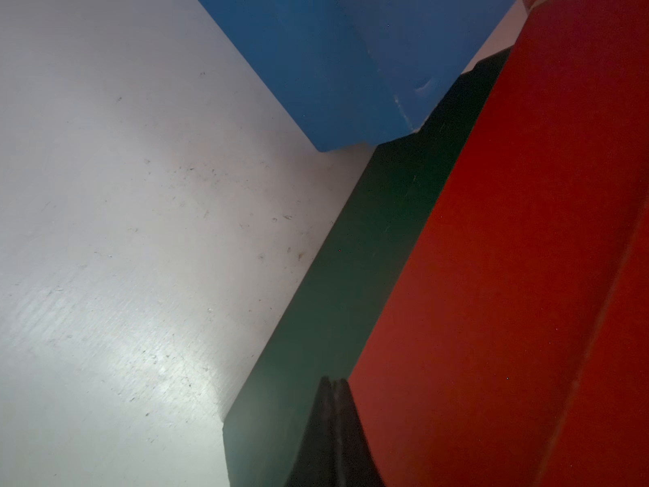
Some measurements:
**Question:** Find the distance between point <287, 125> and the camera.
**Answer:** 0.223 m

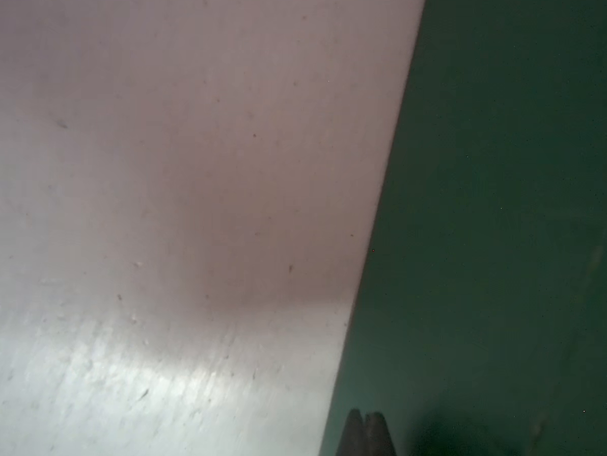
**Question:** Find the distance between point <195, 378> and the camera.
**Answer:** 0.119 m

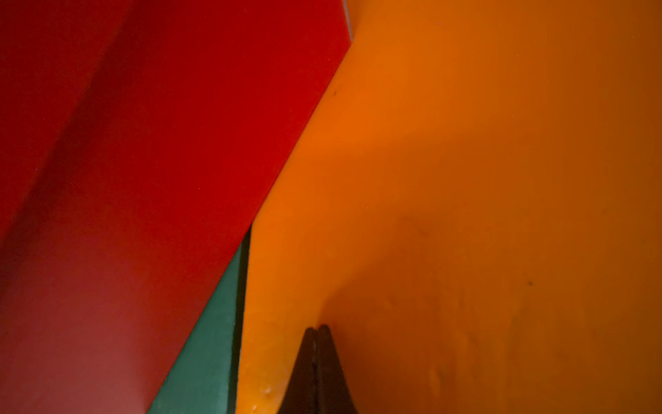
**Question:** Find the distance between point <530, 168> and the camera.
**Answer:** 0.089 m

